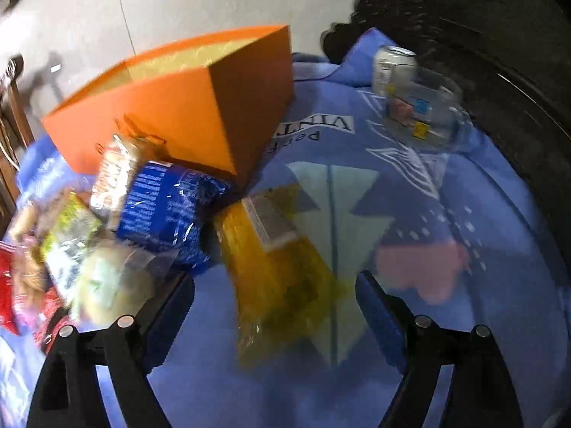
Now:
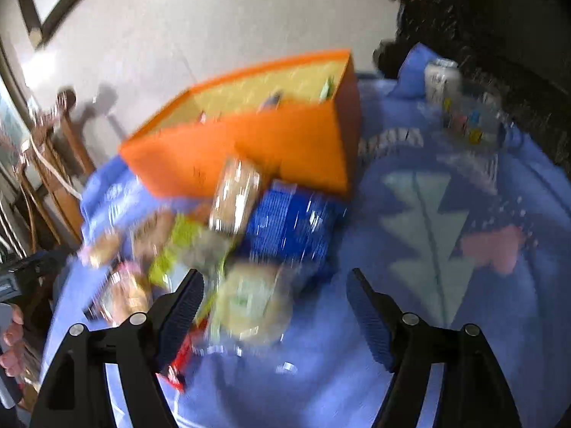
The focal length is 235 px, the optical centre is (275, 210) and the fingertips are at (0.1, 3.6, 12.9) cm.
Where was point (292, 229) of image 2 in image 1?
[162, 209]
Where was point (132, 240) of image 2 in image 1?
[42, 216]
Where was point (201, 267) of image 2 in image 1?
[70, 246]
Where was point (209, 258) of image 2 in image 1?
[77, 237]
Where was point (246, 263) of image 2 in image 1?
[108, 244]
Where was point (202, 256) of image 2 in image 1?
[72, 235]
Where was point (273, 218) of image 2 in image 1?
[145, 196]
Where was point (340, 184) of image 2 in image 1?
[228, 165]
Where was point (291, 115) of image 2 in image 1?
[172, 82]
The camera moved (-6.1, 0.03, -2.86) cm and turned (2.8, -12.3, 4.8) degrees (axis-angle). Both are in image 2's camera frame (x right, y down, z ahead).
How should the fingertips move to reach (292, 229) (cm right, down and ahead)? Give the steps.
Match in image 1: (162, 209)
Lens distortion: too large to triangulate
Estimated depth ≈ 19.3 cm
Right of the camera = (x - centre x) * depth / focal length = (292 - 275) * 19.3 / 235 = 1.4 cm
Down from the camera = (y - centre y) * depth / focal length = (229 - 210) * 19.3 / 235 = 1.6 cm
Offset = (right, down, depth) - fingertips = (1.4, 1.6, 19.3) - (0.1, 3.6, 12.9) = (1.3, -2.0, 6.4) cm
Between the fingers? no
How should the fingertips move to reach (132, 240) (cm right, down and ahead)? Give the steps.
Match in image 1: (42, 216)
Lens distortion: too large to triangulate
Estimated depth ≈ 28.3 cm
Right of the camera ≈ -20.0 cm
Down from the camera ≈ 4.1 cm
Offset = (right, down, depth) - fingertips = (-20.0, 4.1, 28.3) - (0.1, 3.6, 12.9) = (-20.1, 0.5, 15.4) cm
Between the fingers? no
